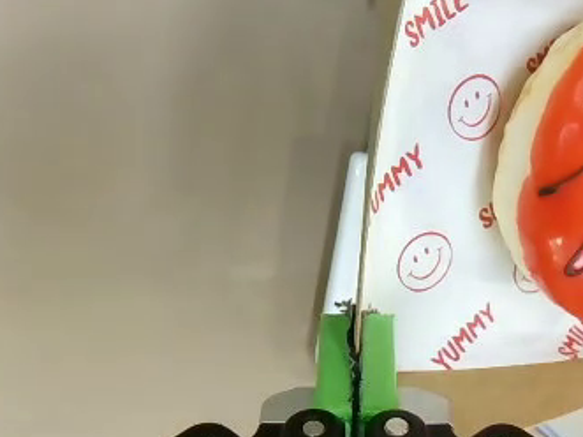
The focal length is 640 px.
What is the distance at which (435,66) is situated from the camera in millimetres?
149

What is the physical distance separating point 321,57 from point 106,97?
13.8 centimetres

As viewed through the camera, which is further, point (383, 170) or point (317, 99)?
point (317, 99)

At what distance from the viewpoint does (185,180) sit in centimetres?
40.0

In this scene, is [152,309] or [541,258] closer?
[541,258]

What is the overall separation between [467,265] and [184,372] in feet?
1.009

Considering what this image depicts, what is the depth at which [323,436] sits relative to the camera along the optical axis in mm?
101

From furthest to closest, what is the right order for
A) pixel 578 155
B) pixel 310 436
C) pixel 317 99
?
pixel 317 99 > pixel 578 155 > pixel 310 436

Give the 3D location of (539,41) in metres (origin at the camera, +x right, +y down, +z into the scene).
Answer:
(0.064, -0.046, 0.152)

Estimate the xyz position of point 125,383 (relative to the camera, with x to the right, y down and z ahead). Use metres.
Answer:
(-0.117, 0.116, 0.428)

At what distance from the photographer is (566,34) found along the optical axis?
146 millimetres

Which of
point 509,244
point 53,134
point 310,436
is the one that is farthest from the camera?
point 53,134

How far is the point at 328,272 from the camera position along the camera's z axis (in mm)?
445

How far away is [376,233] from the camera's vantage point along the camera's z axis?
0.532ft

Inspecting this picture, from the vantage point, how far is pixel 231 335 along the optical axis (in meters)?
0.439

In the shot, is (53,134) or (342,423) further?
(53,134)

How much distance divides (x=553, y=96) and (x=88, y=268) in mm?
329

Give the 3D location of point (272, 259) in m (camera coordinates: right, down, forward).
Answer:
(-0.013, 0.028, 0.431)

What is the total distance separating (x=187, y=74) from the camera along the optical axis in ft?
1.252

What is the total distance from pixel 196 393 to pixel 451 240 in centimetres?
32.1

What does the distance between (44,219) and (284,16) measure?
197 millimetres

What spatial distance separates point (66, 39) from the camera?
35.6cm

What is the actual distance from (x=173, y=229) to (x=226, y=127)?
0.242 ft
